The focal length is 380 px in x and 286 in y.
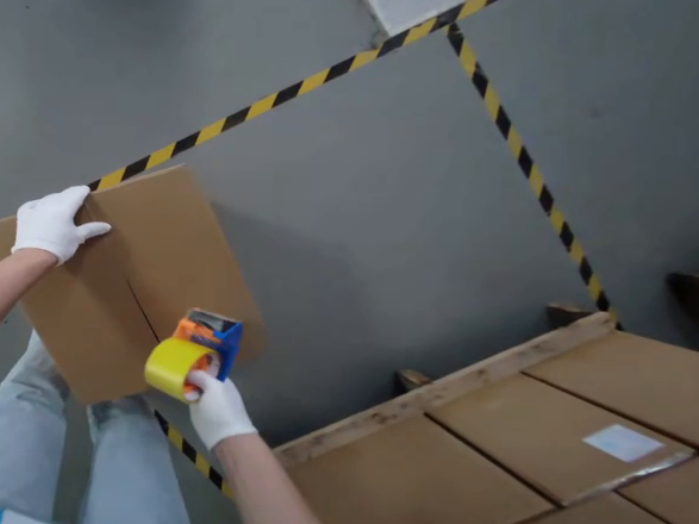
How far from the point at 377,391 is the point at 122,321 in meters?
1.166

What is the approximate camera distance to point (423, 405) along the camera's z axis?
1522 millimetres

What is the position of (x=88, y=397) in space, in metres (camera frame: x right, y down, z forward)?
(-0.388, 0.316, 0.542)

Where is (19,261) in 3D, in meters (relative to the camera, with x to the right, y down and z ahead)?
(-0.331, 0.007, 0.317)

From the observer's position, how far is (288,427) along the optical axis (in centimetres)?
132.3

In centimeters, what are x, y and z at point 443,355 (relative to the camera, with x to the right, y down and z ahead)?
(26.6, 41.0, 167.4)

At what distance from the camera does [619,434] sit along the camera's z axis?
145.3 centimetres

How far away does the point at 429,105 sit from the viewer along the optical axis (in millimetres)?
1262

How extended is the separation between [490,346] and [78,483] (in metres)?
1.531

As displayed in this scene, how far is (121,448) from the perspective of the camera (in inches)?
21.59

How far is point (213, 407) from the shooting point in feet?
1.487

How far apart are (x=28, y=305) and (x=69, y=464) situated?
0.350m

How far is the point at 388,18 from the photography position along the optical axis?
43.06 inches

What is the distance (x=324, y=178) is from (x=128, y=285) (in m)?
0.782

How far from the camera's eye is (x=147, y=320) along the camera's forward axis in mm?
536

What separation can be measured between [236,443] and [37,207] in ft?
1.487

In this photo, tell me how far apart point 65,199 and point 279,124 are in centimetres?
74.7

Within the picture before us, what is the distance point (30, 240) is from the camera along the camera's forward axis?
36.2cm
